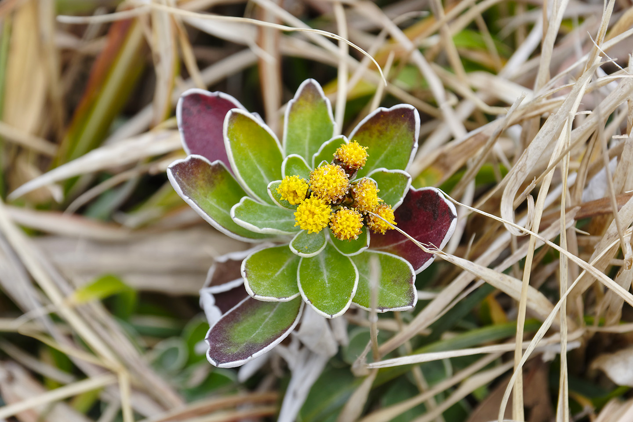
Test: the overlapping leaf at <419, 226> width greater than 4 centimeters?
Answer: No.
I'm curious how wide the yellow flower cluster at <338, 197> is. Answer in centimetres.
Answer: About 3.3 centimeters.
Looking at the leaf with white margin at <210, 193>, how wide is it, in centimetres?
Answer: About 1.6 centimeters.
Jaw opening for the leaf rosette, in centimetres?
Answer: About 8.4 centimeters.
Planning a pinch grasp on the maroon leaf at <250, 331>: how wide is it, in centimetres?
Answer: About 1.6 centimeters.
